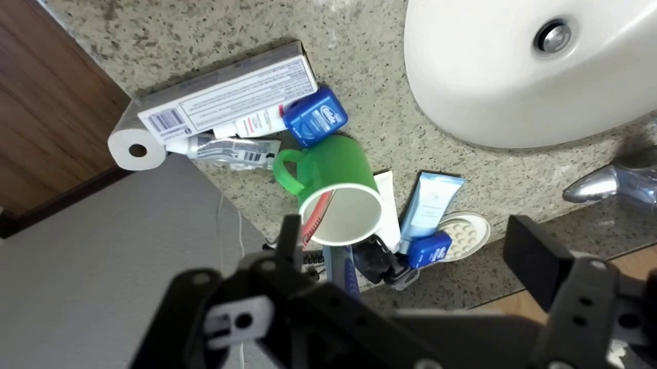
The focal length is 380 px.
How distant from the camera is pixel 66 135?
48.37 inches

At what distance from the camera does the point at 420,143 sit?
0.396 m

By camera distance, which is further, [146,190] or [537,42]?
[146,190]

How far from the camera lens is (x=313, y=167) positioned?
0.327 metres

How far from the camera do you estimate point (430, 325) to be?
0.300ft

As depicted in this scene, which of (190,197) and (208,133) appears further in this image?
(190,197)

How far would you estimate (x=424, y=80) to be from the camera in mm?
351

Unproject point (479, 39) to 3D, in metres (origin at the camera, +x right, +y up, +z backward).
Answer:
(0.132, 0.131, -0.337)

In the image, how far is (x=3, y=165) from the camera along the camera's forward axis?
1.275 meters

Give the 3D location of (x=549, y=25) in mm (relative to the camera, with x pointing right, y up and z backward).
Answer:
(194, 142, -335)

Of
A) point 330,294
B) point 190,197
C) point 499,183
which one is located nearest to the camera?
point 330,294

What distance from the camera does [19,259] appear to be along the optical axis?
1.226 m

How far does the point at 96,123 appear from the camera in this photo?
47.82 inches

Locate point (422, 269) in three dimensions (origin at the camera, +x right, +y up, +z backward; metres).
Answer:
(0.131, -0.123, -0.545)

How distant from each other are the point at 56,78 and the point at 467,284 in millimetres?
1241

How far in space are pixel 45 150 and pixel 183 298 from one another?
1.482 metres

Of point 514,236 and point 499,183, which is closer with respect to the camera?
point 514,236

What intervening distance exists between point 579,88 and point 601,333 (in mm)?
383

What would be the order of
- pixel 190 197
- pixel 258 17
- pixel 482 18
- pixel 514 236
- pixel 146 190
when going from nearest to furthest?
pixel 514 236 → pixel 258 17 → pixel 482 18 → pixel 190 197 → pixel 146 190

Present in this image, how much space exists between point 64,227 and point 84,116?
37.6cm

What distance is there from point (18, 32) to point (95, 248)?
0.619 m

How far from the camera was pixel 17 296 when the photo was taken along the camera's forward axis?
3.476 feet

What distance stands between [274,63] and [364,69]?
0.086 m
